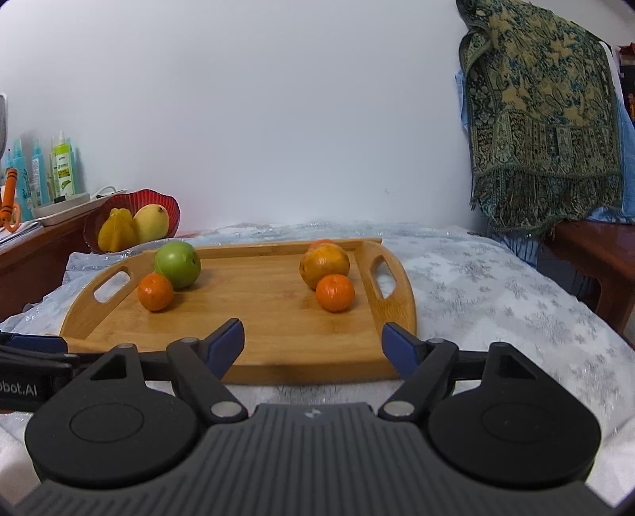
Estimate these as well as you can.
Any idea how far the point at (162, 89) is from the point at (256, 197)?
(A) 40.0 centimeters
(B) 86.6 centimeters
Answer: (A)
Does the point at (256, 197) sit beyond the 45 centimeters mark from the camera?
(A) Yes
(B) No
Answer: (A)
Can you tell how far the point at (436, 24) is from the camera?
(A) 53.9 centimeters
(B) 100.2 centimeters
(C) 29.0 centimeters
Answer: (A)
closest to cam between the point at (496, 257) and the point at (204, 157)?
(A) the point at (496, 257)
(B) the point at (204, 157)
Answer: (A)
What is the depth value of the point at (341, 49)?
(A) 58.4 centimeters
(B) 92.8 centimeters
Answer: (A)
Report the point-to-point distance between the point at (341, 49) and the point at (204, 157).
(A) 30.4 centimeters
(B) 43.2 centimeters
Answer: (B)
